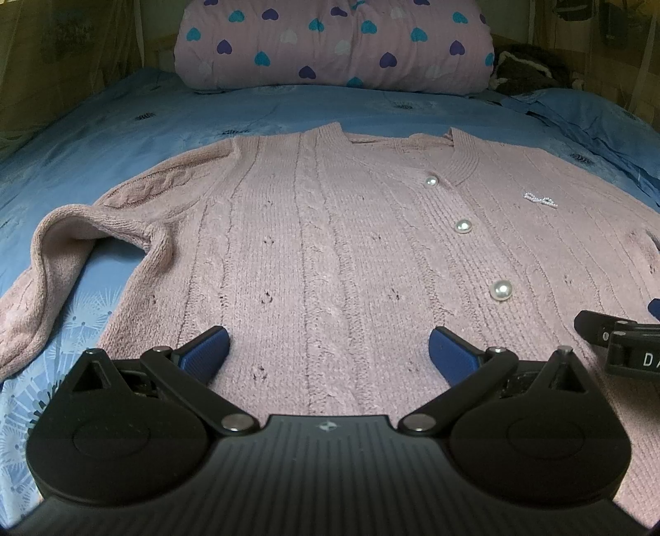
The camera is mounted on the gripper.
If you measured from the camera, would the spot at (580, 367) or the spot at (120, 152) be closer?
spot at (580, 367)
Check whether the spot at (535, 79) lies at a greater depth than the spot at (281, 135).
yes
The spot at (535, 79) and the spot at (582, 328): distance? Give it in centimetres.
118.9
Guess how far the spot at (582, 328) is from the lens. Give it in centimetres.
13.1
